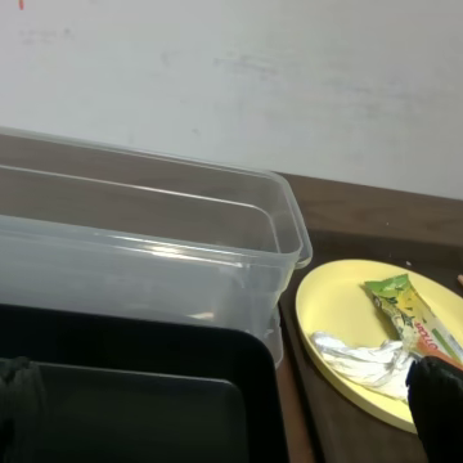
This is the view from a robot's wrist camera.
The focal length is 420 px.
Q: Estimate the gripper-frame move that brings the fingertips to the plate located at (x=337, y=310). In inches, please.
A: It's 3.9 in to the right, 6.0 in down and 9.1 in forward.
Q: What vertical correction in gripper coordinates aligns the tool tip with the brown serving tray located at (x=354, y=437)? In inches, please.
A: It's 6.6 in down.
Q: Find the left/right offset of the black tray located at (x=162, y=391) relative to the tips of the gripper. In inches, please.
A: Should be 1.6 in to the left.
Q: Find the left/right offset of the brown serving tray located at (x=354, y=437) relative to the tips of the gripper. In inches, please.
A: Should be 3.4 in to the right.
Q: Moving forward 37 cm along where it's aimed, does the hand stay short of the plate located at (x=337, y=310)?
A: No
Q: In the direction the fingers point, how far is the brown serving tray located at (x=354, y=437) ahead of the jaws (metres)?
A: 0.113 m ahead.
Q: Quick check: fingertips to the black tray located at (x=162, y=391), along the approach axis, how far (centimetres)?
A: Roughly 12.8 cm ahead of the tips.
